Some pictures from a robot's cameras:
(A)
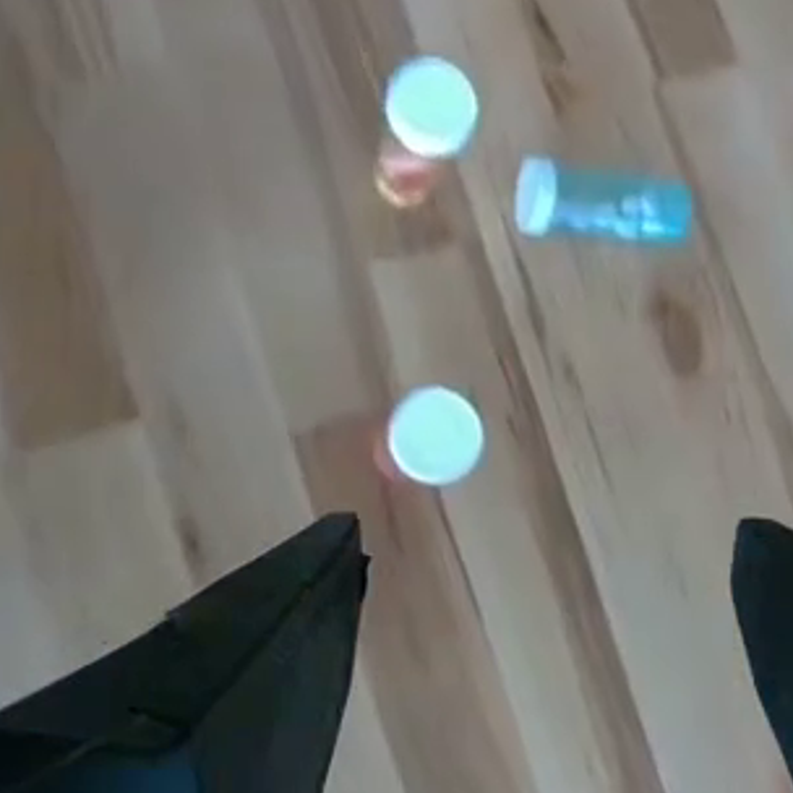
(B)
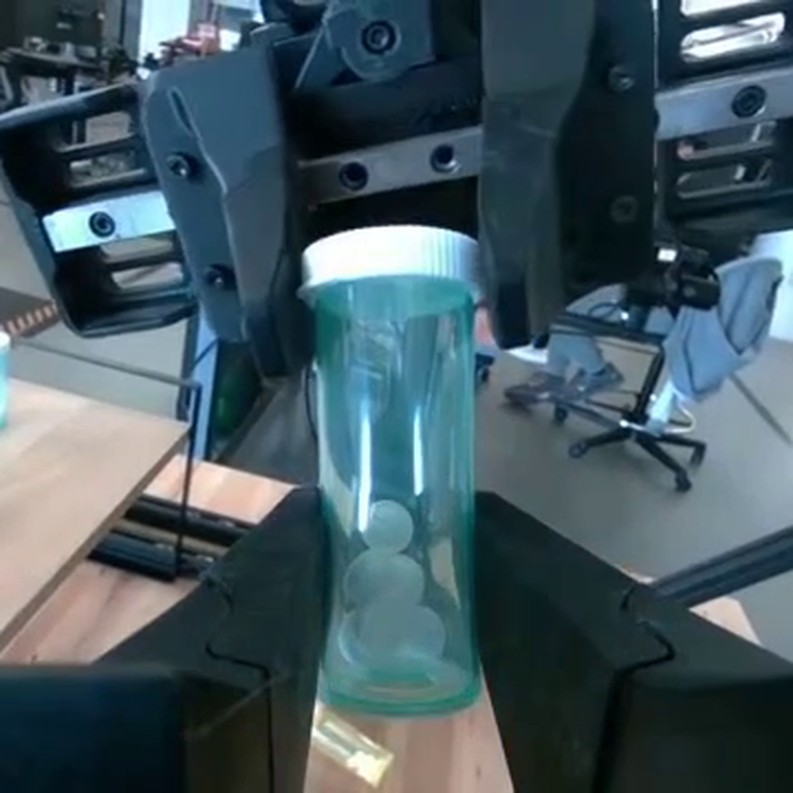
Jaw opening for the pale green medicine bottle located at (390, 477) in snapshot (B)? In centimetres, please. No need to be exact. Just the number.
2
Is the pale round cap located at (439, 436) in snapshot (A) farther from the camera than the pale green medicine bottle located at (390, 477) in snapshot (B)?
Yes
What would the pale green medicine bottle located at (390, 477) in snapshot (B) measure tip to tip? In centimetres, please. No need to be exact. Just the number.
7
